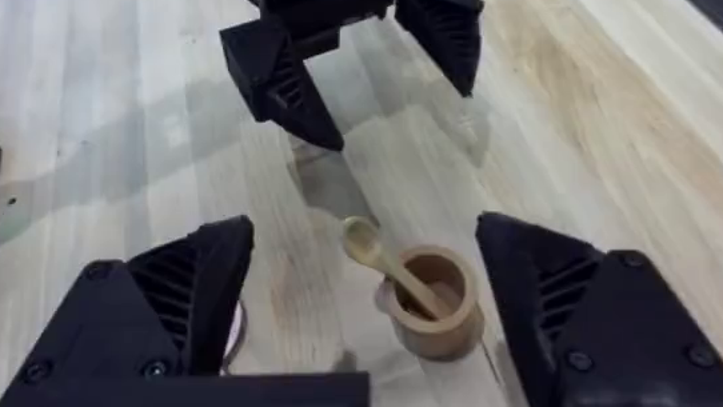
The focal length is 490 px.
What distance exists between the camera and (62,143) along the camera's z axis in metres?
0.498

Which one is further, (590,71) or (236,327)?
(590,71)

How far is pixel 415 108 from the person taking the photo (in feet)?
1.478

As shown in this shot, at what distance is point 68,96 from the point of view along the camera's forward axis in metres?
0.534

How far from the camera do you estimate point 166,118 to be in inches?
19.44

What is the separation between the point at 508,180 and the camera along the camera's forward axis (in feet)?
1.306

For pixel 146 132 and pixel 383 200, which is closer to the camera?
pixel 383 200

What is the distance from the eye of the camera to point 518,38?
0.476m

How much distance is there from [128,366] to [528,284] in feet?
0.369

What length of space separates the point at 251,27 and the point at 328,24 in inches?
2.50

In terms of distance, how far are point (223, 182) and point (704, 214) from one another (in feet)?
1.272

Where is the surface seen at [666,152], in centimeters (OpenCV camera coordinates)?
(24.4, -4.1, 38.9)

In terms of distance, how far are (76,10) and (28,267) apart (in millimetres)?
367

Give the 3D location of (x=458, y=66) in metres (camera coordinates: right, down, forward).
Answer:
(0.066, -0.094, 0.333)

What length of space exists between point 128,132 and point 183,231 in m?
0.145

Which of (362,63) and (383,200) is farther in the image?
(362,63)

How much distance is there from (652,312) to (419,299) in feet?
0.602

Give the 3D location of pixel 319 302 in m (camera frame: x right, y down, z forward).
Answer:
(-0.032, 0.074, 0.370)

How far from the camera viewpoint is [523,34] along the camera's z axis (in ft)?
1.569

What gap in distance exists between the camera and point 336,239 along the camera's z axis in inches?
15.54

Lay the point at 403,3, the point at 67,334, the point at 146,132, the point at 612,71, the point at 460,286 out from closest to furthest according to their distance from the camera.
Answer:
the point at 67,334 < the point at 460,286 < the point at 403,3 < the point at 612,71 < the point at 146,132

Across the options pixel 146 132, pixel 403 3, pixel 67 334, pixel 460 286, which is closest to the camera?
pixel 67 334

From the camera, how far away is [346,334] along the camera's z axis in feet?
1.164
